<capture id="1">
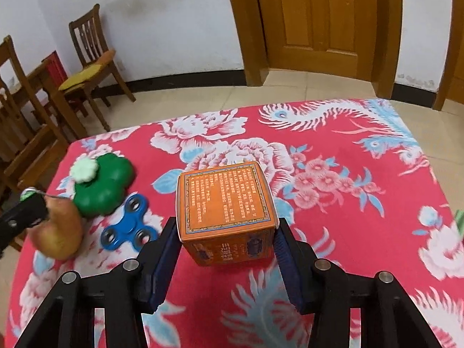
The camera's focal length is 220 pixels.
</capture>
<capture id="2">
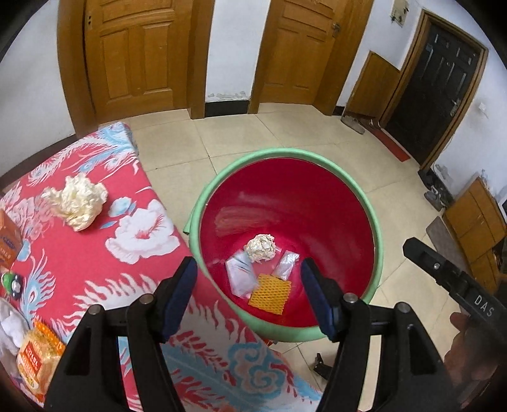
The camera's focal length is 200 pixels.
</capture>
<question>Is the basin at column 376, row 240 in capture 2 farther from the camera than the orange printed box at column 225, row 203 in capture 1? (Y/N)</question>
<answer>Y.</answer>
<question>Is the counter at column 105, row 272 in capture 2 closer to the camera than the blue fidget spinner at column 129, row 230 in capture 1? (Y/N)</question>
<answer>Y.</answer>
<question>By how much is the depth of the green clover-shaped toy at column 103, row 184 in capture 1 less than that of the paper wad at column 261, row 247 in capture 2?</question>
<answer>190 millimeters.</answer>
